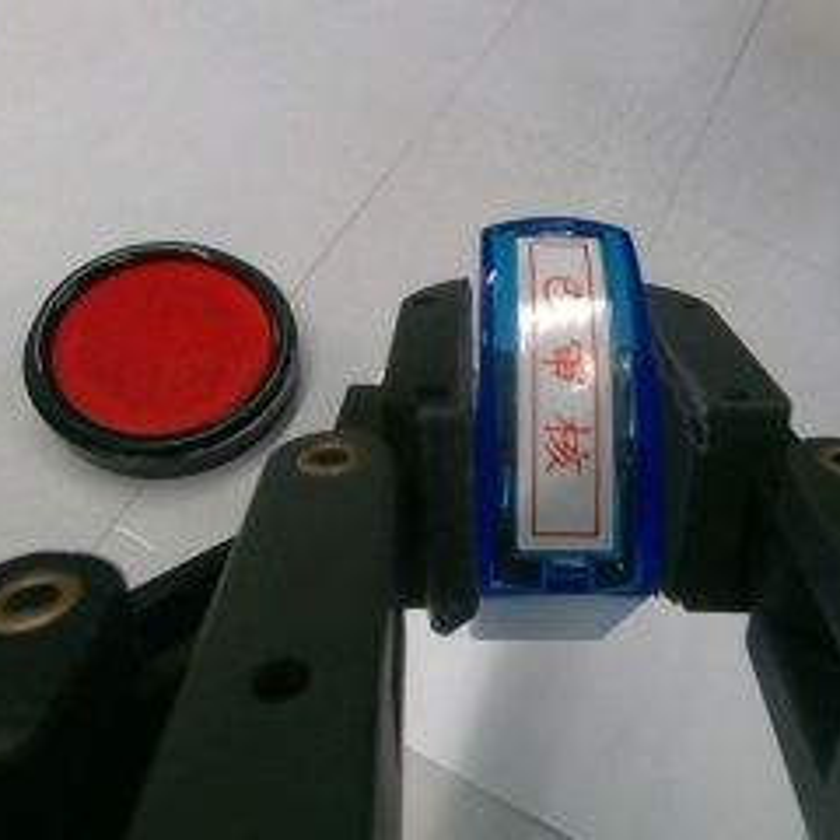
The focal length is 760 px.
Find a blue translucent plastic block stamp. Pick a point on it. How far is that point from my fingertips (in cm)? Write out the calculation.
Where the fingertips would meet: at (530, 387), depth ~ 10.8 cm
Blue translucent plastic block stamp: at (565, 379), depth ~ 9.7 cm
Ahead = object depth - fingertip depth = 9.7 - 10.8 = -1.1 cm
Right of the fingertips ~ 0.4 cm
Down from the fingertips ~ -0.1 cm
Total distance = sqrt(ahead**2 + right**2 + down**2) = sqrt((-1.1)**2 + 0.4**2 + (-0.1)**2) = 1.2 cm
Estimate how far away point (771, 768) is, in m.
0.18
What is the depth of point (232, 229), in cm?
23.9
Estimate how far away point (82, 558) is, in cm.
6.6
